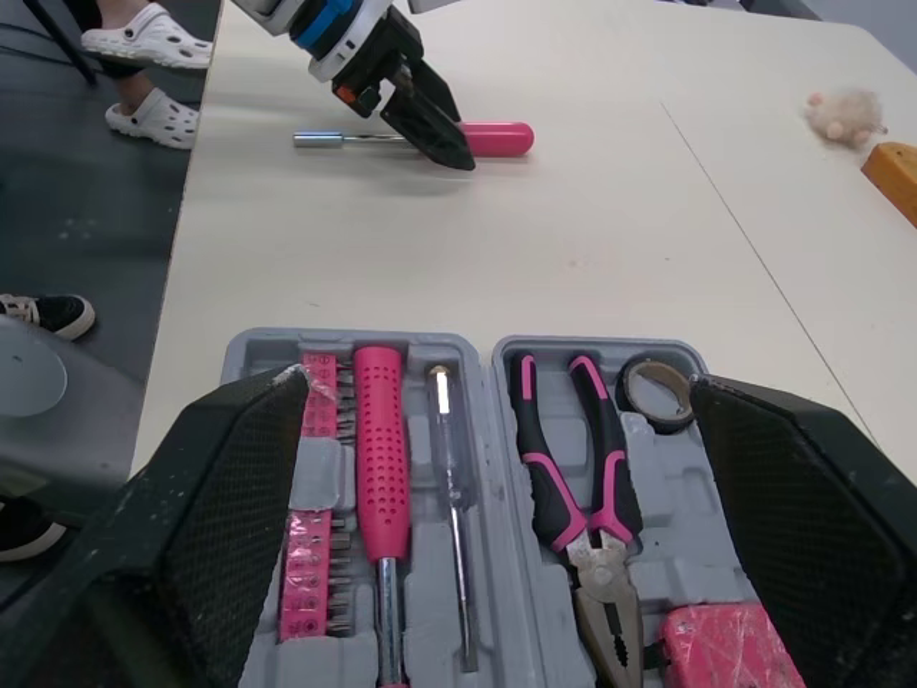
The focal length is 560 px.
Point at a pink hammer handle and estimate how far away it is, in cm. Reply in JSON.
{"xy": [383, 488], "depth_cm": 23.3}
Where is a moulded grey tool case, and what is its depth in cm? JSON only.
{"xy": [530, 645], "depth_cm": 20.7}
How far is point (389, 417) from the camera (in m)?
0.255
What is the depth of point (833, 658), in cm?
6.5
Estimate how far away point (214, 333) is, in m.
0.287
